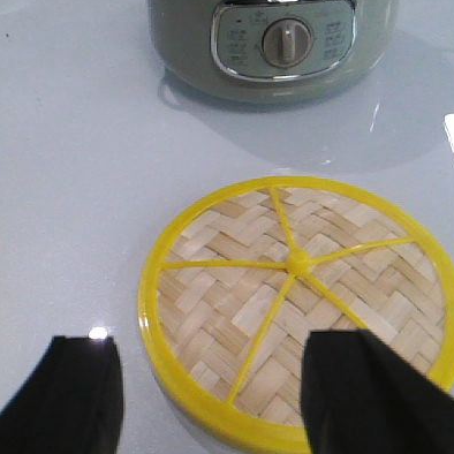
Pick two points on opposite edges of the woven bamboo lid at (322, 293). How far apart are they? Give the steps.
Real size ~ 21.7 cm
Edge pixels: (159, 379), (431, 237)
Size in the image = sqrt((431 - 159)**2 + (379 - 237)**2) = 307 px
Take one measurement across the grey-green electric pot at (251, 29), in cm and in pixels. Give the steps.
Real size ~ 22.3 cm
Edge pixels: (151, 29), (392, 29)
Size in the image = 392 - 151 = 241 px
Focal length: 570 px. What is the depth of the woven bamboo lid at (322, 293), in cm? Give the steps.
Distance = focal length * real size / size in the image = 570 * 21.7 / 307 = 40.3 cm
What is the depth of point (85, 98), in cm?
57.8
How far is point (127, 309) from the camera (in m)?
0.408
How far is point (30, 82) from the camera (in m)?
0.602
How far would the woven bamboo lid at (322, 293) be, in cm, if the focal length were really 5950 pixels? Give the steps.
Distance = focal length * real size / size in the image = 5950 * 21.7 / 307 = 420.6 cm
